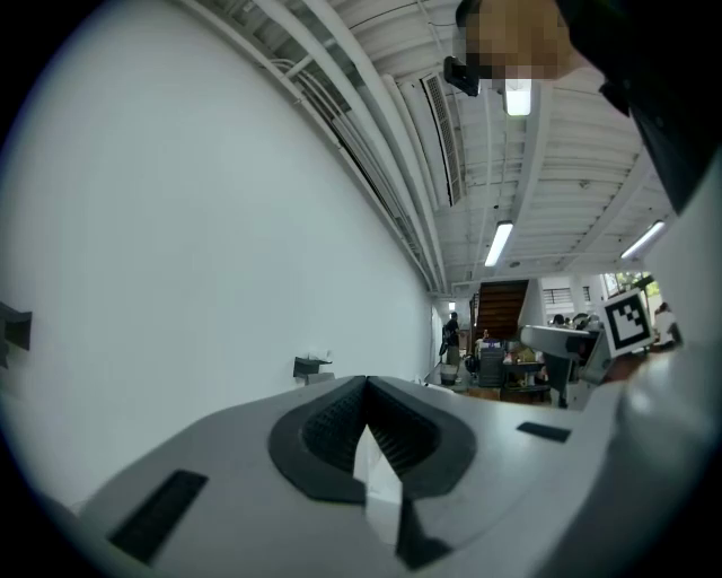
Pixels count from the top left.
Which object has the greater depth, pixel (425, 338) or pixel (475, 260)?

Of pixel (425, 338) and pixel (475, 260), the more distant from the viewpoint is pixel (425, 338).

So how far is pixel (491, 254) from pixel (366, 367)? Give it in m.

The distance of pixel (491, 254) from pixel (366, 367) is about 2.45 m.

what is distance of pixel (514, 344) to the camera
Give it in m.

The scene depth at pixel (514, 344) is 3.24 m.

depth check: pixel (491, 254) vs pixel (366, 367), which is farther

Comparing how far pixel (491, 254) and pixel (366, 367) are from the camera, the farther is pixel (491, 254).

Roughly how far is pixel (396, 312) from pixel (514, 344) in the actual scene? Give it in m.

The distance of pixel (396, 312) from pixel (514, 344) is about 3.70 m.

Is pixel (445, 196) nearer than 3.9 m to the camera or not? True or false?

True

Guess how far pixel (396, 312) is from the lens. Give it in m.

The distance from the camera to pixel (396, 312) is 2.04 m.

